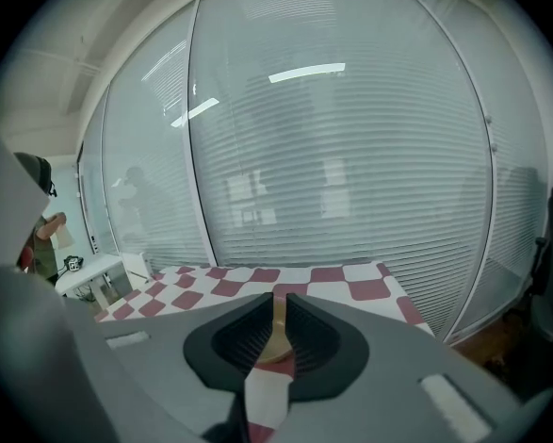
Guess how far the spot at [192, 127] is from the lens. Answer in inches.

16.0 inches

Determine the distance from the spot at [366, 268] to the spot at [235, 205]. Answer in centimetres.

41.6 centimetres

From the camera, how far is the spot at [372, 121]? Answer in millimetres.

273 millimetres

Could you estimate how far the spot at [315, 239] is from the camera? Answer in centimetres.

39.2 centimetres

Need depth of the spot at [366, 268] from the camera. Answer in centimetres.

32.1 centimetres

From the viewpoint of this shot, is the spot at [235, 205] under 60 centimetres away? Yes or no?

yes

